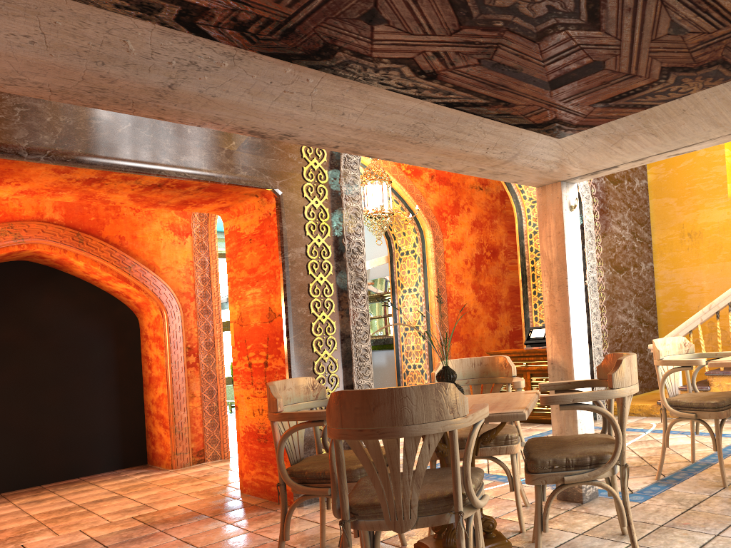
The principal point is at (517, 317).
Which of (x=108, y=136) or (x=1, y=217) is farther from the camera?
(x=1, y=217)

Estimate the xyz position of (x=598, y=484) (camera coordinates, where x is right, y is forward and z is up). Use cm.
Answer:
(48, 325, -89)

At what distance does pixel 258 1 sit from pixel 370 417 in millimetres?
1602

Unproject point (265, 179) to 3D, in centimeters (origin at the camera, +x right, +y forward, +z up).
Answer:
(-210, 512, 116)

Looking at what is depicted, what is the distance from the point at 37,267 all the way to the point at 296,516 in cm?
500

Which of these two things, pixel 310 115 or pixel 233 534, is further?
pixel 233 534

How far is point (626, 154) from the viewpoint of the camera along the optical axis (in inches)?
159

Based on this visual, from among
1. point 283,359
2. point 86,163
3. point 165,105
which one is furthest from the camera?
point 283,359

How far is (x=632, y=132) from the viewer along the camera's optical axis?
374 centimetres

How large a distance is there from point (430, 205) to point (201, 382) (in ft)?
15.7

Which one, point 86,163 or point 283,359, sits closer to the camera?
point 86,163

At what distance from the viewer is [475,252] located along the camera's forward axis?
37.6 ft

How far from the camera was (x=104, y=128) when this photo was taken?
14.0 feet

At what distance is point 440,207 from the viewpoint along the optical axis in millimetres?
10846

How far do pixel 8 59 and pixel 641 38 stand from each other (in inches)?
93.1

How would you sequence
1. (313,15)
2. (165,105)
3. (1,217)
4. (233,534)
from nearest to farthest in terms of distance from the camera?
(313,15)
(165,105)
(233,534)
(1,217)

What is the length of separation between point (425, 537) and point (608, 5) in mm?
3073

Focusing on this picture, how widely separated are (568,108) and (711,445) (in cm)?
417

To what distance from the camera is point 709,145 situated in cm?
400

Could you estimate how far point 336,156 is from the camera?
565 cm

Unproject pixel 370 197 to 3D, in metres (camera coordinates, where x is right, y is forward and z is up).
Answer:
(-2.02, 8.53, 1.69)

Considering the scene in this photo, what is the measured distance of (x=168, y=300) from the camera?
24.3 feet

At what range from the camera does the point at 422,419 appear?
2.58 meters
